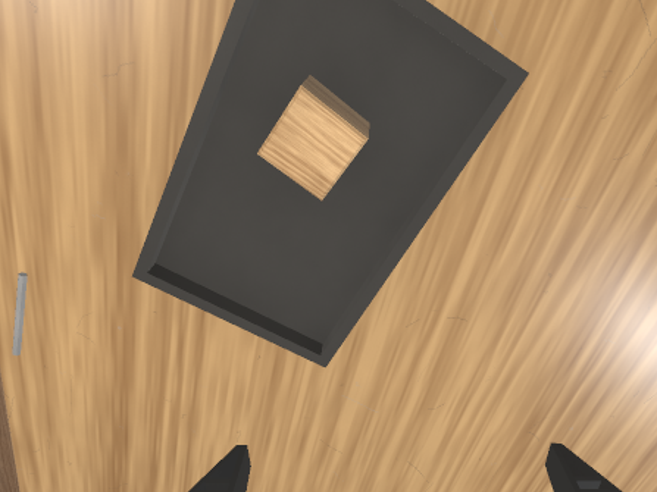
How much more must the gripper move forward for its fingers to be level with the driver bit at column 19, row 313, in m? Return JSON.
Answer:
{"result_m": 0.162}
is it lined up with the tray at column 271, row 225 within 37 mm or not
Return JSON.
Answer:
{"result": false}
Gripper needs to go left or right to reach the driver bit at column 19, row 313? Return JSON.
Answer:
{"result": "left"}
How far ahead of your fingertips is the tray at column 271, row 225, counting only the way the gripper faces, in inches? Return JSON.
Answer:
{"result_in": 6.2}
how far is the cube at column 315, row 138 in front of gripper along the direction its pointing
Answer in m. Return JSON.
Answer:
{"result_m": 0.123}
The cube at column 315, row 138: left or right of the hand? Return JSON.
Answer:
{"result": "left"}
